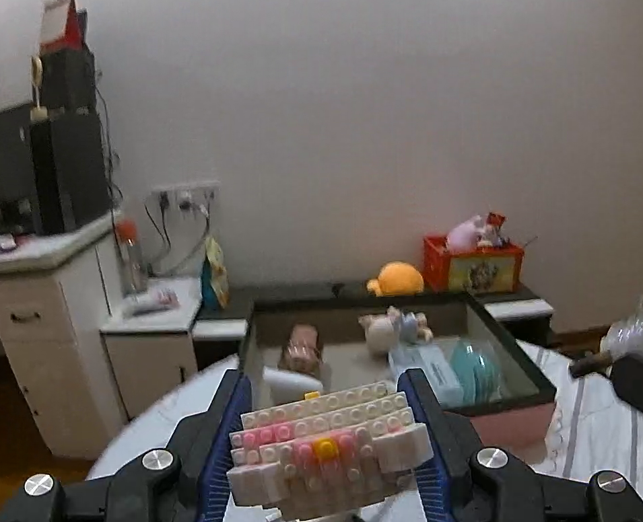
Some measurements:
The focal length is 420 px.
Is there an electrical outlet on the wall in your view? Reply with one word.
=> Yes
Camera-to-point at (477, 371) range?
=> The point at (477, 371) is at a depth of 1.2 ft.
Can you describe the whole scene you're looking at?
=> Your black and blue gripper is holding a model made of white and pink toy bricks with a little yellow. Behind it, an open box with several small items sits on a pale striped cloth. Further back are cabinets with dark equipment on the left, a round orange object, and a red box with toys in it against a plain wall.
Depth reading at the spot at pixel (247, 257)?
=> In camera coordinates, the spot at pixel (247, 257) has a depth of 4.9 ft.
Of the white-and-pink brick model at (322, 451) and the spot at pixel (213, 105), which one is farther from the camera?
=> Of the spot at pixel (213, 105) and the white-and-pink brick model at (322, 451), the more distant from the viewpoint is the spot at pixel (213, 105).
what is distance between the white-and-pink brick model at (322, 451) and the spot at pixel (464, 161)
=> The Euclidean distance from the white-and-pink brick model at (322, 451) to the spot at pixel (464, 161) measures 5.0 ft.
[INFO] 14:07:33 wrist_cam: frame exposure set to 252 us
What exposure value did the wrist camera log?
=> 252 us
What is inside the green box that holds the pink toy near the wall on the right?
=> The box is red, not green; it holds small toys.
